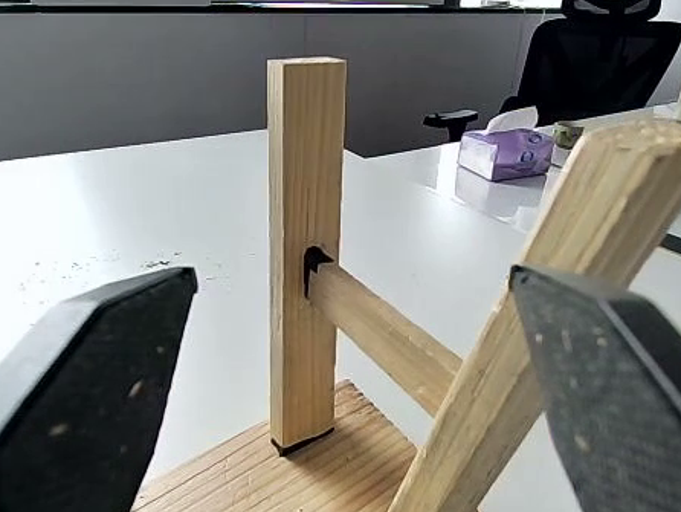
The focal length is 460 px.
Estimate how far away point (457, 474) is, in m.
0.144
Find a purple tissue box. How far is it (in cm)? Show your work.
Position in the image: (504, 155)
Edges: (458, 158), (551, 152)
Size in pixels = √((551 - 458)² + (158 - 152)²) = 93 px
Physical size ≈ 14.6 cm
Depth = focal length · physical size / size in pixels = 460 · 14.6 / 93 = 72.2 cm
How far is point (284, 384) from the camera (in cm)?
22.8
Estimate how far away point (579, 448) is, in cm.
7.6
